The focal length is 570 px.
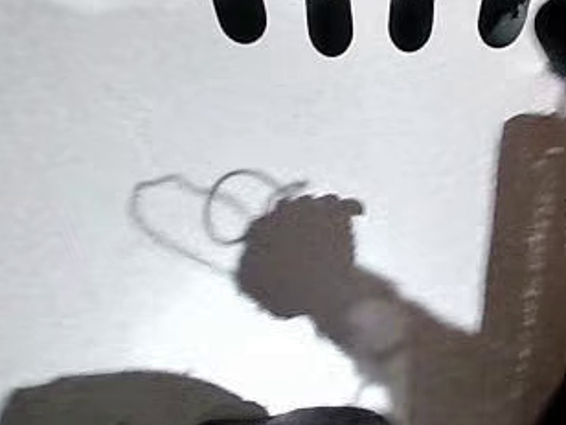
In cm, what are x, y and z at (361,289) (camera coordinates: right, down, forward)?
(7.1, 7.0, 51.9)

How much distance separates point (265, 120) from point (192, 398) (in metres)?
0.255

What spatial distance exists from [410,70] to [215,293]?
11.19 inches

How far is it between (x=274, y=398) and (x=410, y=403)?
0.120 m

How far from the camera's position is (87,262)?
51.8 centimetres

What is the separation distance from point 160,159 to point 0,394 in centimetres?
23.1

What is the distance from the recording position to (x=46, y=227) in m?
0.523

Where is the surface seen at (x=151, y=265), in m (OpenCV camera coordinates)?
(-0.113, 0.046, 0.519)

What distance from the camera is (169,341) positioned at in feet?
1.667

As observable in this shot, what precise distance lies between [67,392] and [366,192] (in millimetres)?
306

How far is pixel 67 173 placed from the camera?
1.745ft

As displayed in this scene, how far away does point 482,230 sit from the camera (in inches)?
20.90

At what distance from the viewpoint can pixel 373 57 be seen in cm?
55.9

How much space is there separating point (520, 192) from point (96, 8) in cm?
44.1

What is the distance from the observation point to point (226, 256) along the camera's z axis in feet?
1.711

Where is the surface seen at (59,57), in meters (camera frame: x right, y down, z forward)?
(-0.203, -0.142, 0.552)

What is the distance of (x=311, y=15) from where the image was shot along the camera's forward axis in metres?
0.182

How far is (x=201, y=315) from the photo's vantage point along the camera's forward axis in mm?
513
